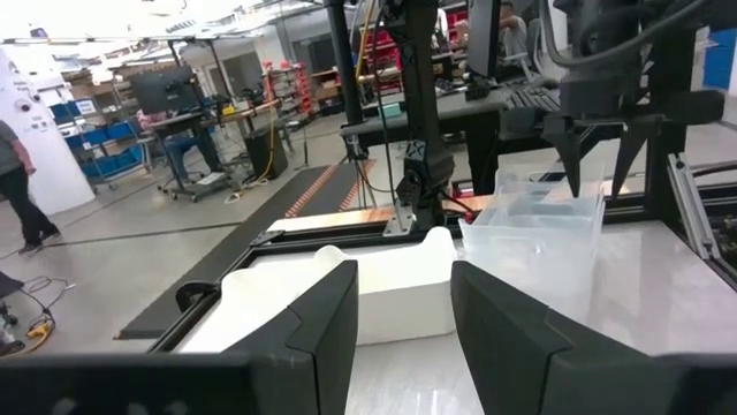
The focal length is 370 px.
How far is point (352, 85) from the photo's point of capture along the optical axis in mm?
1045

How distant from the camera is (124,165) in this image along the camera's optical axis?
5.143m

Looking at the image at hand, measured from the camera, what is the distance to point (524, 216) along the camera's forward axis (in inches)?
21.18

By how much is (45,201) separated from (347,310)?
6.170 meters

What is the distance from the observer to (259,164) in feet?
14.931

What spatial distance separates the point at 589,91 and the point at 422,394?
0.365m

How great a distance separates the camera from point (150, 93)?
4.106m

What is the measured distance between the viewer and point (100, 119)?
16.154 feet

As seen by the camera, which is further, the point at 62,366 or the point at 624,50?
the point at 624,50

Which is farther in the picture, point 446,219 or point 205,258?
point 205,258

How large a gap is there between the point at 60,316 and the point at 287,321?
3345 mm

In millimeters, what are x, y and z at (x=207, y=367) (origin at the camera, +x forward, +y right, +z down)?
(35, -16, 15)

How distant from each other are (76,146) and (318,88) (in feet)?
10.749

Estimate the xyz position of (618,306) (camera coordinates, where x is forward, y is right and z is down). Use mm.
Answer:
(452, 303, 116)

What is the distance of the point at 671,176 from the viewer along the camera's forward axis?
1.740 feet

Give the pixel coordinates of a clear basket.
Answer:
[536,225]

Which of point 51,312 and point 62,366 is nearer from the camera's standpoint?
point 62,366

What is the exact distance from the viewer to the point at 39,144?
4585 millimetres
